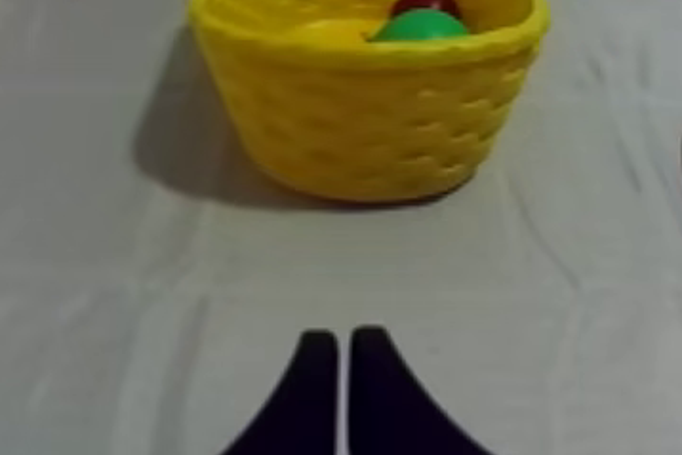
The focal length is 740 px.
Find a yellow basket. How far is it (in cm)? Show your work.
Pixel: (368, 118)
Endpoints: (200, 42), (540, 42)
Size in the image = 540 - 200 = 340 px
Actual size ≈ 16.3 cm
Depth = focal length × actual size / size in the image = 740 × 16.3 / 340 = 35.5 cm
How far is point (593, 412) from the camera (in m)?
0.291
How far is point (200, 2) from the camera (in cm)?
36.4
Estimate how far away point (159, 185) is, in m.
0.420
